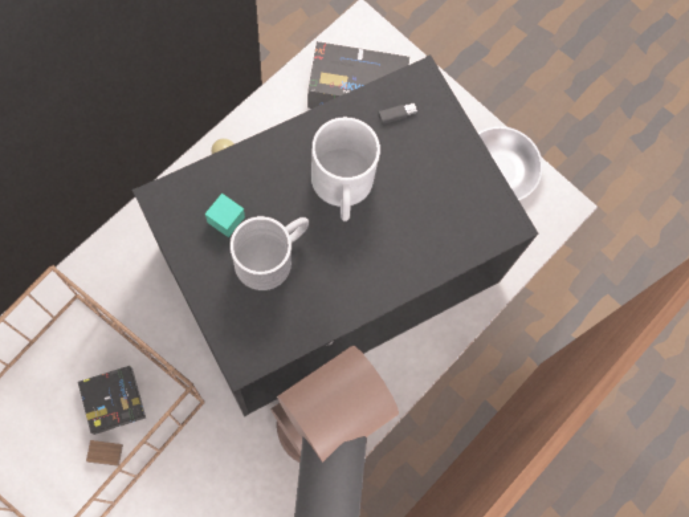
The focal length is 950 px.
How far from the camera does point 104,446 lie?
4.709ft

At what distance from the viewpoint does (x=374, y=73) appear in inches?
62.05

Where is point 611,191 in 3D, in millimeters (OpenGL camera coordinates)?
(744, 186, -2606)

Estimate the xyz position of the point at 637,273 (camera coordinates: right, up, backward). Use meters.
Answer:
(0.798, -0.042, -2.542)

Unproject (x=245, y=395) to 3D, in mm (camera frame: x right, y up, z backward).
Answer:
(-152, -211, -1474)

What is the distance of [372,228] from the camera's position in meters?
1.290

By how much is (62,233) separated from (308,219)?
1105 mm

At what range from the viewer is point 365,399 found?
41.20 inches

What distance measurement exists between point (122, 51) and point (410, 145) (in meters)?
0.746

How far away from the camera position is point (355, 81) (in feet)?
5.151

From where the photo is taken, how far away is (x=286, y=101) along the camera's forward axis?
162.5 cm

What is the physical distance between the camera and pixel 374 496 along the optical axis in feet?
7.695

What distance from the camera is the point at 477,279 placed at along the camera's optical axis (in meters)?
1.545

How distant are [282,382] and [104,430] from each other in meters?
0.274

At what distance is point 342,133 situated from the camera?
1265 millimetres
